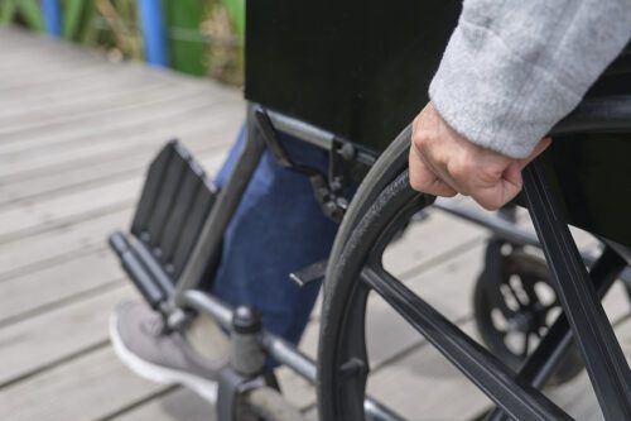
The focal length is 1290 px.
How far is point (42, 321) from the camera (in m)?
2.59
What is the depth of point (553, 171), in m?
1.48
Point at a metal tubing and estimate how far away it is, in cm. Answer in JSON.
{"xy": [222, 210], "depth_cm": 198.7}
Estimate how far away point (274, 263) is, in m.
2.03
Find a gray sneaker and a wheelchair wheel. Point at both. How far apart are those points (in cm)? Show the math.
Gray sneaker: pixel (163, 350), depth ~ 229.7 cm
Wheelchair wheel: pixel (348, 285), depth ~ 165.2 cm
Gap across the image ~ 35.0 cm
Depth gap = 229.7 - 165.2 = 64.5 cm
Total distance = sqrt(gap across the image**2 + depth gap**2) = sqrt(35.0**2 + 64.5**2) = 73.4 cm
